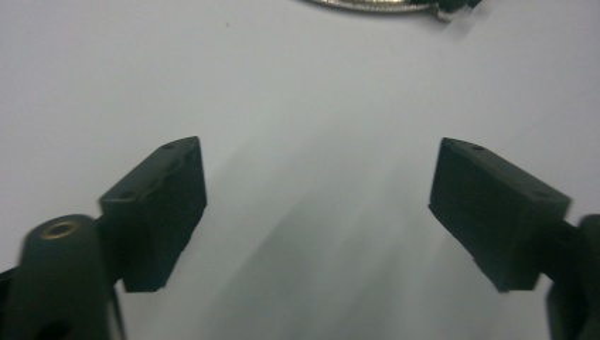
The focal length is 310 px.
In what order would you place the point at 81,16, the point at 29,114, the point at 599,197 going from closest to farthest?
1. the point at 599,197
2. the point at 29,114
3. the point at 81,16

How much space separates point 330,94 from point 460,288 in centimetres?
10.6

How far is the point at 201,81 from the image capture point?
17.1 cm

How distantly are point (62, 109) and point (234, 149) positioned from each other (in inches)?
3.99

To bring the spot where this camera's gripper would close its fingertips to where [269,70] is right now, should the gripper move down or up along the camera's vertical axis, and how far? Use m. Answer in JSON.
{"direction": "up", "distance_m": 0.052}

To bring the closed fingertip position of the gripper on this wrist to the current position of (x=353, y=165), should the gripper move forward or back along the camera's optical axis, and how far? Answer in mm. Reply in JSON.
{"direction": "forward", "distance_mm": 30}

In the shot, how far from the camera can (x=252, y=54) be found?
18.2cm

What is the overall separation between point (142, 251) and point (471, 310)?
106mm

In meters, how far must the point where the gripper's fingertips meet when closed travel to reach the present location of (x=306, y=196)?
0.028

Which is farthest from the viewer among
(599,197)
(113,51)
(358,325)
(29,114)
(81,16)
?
(81,16)

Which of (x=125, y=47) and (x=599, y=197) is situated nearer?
(x=599, y=197)

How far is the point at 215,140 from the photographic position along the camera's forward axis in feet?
0.488

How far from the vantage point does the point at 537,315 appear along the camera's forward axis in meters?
0.103

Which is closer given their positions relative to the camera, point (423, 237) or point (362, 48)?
point (423, 237)

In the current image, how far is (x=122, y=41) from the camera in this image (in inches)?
7.66

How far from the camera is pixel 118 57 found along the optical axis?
0.611 feet

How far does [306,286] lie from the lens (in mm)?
111

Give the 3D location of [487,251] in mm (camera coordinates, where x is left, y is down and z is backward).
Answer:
(-49, 21, -80)

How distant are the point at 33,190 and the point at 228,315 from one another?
10.9 cm

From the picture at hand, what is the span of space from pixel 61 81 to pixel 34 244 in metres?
0.158

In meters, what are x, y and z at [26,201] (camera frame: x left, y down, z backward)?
(0.121, 0.014, -0.135)

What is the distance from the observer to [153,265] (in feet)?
0.238

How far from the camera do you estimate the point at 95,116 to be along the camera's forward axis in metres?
0.161

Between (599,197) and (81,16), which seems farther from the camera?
(81,16)

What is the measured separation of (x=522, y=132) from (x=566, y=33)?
0.286ft

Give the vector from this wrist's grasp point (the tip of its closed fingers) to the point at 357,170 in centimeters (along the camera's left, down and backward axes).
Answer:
(-2.1, 0.5, -2.9)

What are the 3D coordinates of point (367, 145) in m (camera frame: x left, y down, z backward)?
(-0.031, -0.012, -0.144)
